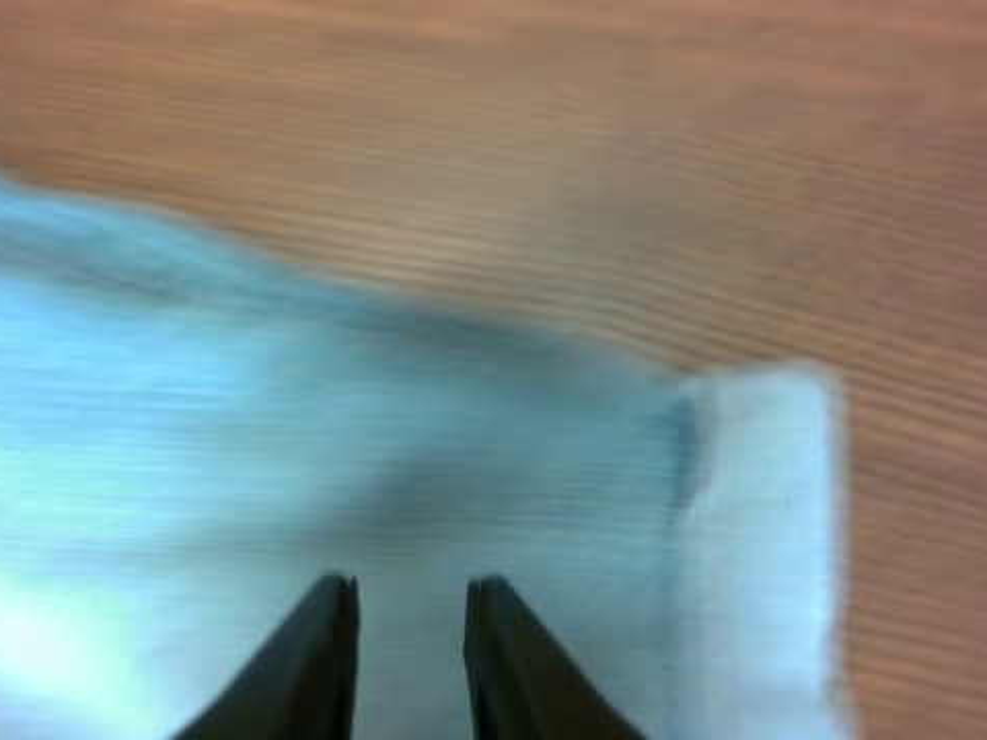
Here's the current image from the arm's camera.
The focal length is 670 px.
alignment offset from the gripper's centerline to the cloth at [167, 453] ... left: 6.9cm; down: 3.0cm
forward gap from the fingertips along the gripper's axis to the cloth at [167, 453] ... 9.0cm
